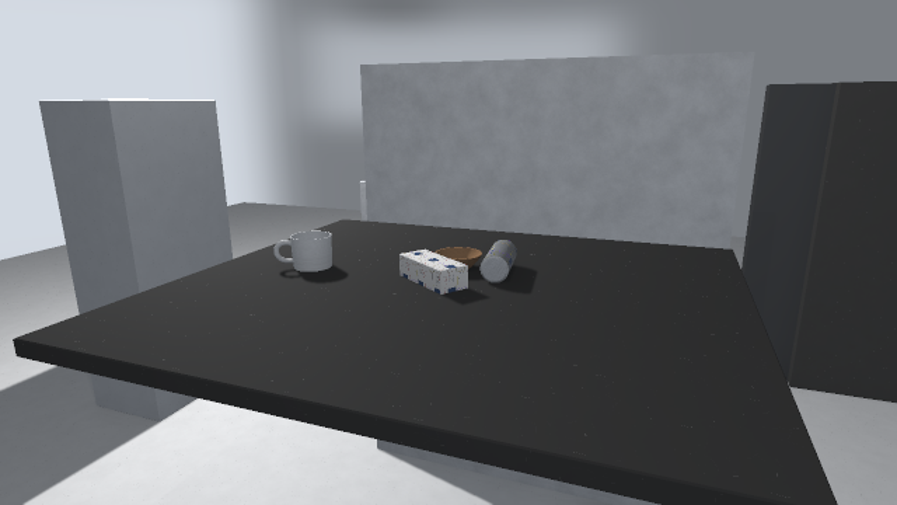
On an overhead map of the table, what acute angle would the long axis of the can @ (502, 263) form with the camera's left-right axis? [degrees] 76 degrees
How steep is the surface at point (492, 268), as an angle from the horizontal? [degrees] 90 degrees
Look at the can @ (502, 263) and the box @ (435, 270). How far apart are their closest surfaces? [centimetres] 4.1 cm
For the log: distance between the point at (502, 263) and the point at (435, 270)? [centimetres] 13.0 cm
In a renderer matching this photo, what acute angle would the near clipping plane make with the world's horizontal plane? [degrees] 75 degrees
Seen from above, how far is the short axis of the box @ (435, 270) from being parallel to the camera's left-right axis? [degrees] 35 degrees
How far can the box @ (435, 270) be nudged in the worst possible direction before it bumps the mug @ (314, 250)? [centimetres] 15.6 cm
